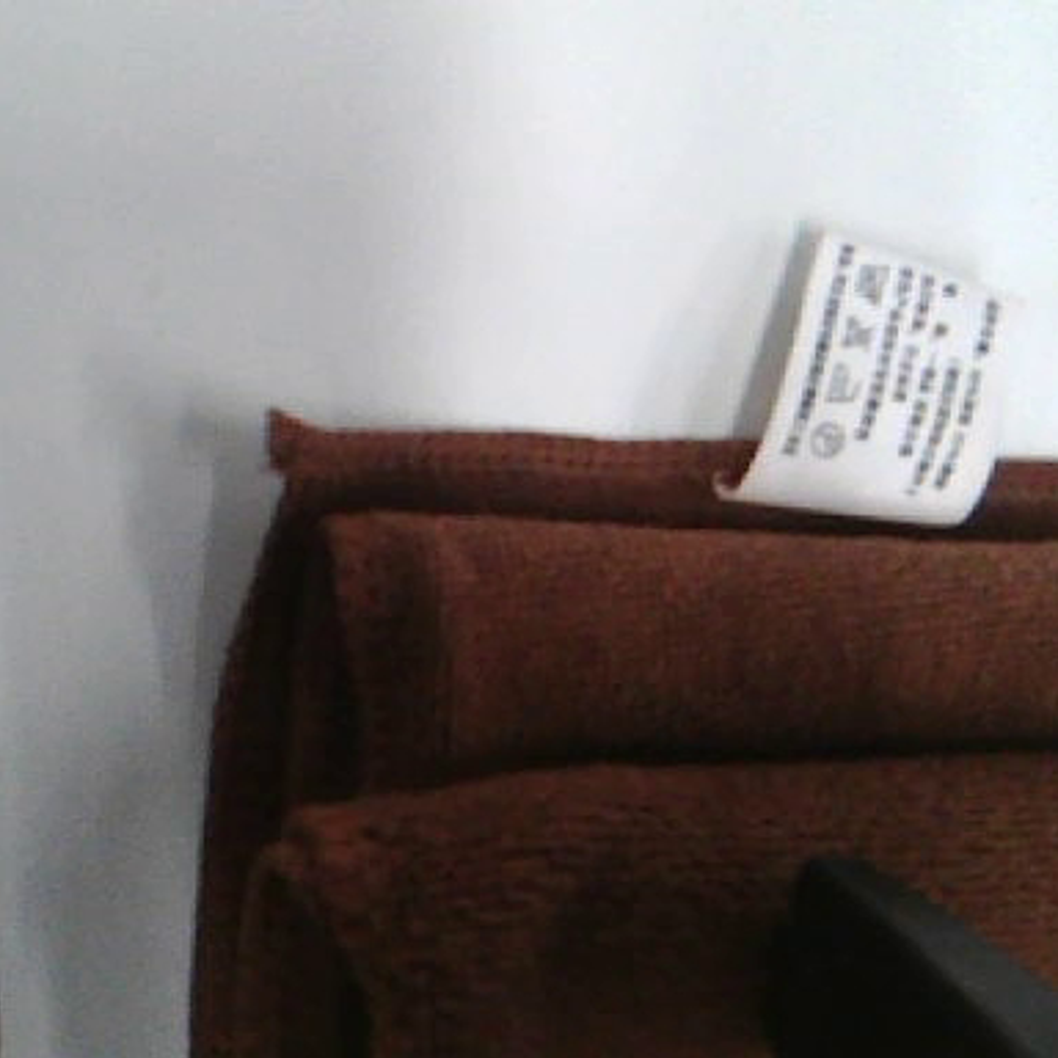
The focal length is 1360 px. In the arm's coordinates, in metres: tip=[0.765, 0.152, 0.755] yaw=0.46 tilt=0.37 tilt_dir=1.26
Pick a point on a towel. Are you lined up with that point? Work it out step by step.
Towel: pixel (725, 910)
Where the gripper would land: (385, 958)
Error right in the image: about 0.028 m
Error up in the image: about 0.005 m
Image right, in the arm's axes = (cos(yaw), sin(yaw)) = (cos(0.46), sin(0.46)) = (0.896, 0.444)
Image up, in the arm's axes = (-sin(yaw), cos(yaw)) = (-0.444, 0.896)
Move = error right * image right + error up * image up = 0.028 * (0.896, 0.444) + 0.005 * (-0.444, 0.896) = (0.023, 0.017) m
Target = tip + move = (0.765, 0.152) + (0.023, 0.017) = (0.788, 0.169) m
Distance to move = sqrt(0.023^2 + 0.017^2) = 0.029 m
Lined up (within 0.02 m)? 0.029 >= 0.02, so no
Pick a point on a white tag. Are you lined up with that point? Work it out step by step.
White tag: pixel (866, 376)
Where the gripper would land: (385, 958)
Error right in the image: about 0.058 m
Error up in the image: about 0.054 m
Image right, in the arm's axes = (cos(yaw), sin(yaw)) = (cos(0.46), sin(0.46)) = (0.896, 0.444)
Image up, in the arm's axes = (-sin(yaw), cos(yaw)) = (-0.444, 0.896)
Move = error right * image right + error up * image up = 0.058 * (0.896, 0.444) + 0.054 * (-0.444, 0.896) = (0.028, 0.074) m
Target = tip + move = (0.765, 0.152) + (0.028, 0.074) = (0.793, 0.226) m
Distance to move = sqrt(0.028^2 + 0.074^2) = 0.079 m
Lined up (within 0.02 m)? 0.079 >= 0.02, so no
